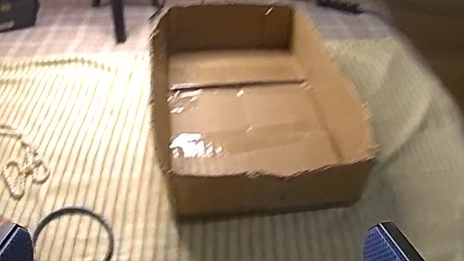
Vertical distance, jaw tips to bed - 15.7 cm
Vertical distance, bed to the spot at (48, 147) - 0.0 cm
